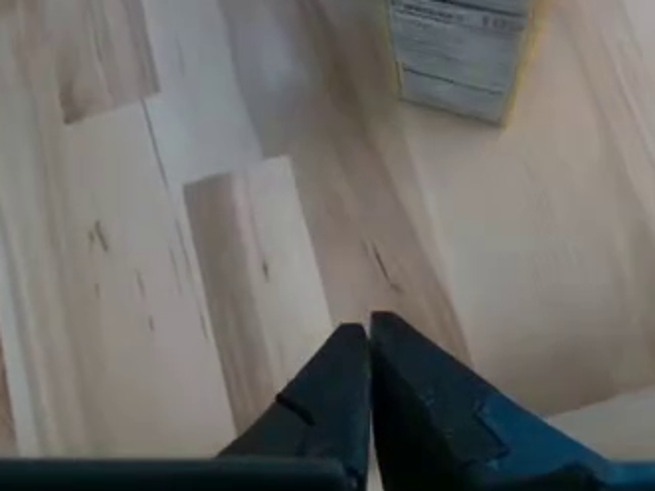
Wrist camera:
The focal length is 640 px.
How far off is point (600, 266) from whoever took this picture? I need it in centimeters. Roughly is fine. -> 22
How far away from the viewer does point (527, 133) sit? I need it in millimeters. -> 229
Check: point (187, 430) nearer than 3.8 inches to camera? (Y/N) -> N
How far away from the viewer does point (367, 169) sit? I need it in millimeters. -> 237
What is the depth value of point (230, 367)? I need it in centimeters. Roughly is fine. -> 24
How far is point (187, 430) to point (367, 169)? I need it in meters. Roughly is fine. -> 0.12
